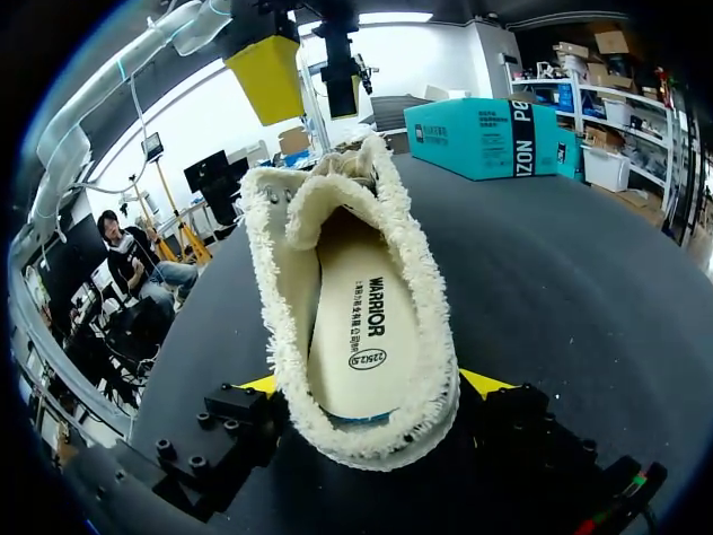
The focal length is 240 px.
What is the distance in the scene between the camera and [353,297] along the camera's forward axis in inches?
4.85

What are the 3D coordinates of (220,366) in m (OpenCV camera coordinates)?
(-0.104, 0.071, 0.146)

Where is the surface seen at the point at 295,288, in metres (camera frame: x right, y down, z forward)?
(-0.029, 0.010, 0.110)

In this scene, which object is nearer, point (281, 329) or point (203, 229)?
point (281, 329)

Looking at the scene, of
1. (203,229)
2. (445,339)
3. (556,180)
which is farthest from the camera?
(203,229)

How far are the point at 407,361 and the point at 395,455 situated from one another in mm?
39

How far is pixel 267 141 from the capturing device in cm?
285.2

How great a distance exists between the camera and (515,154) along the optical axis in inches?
12.36

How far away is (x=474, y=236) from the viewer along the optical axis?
206mm

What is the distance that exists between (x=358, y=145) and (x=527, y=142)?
3.576 ft

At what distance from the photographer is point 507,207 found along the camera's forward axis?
247 mm

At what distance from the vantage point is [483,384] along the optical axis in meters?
0.08

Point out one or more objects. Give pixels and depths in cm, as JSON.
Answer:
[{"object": "insole", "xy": [363, 323], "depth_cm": 10.8}]

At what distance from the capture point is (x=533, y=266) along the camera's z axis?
15.2 cm

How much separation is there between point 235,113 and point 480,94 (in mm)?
3260

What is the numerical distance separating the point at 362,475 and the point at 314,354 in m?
0.06

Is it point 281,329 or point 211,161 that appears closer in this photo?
point 281,329

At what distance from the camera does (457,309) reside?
0.14 m
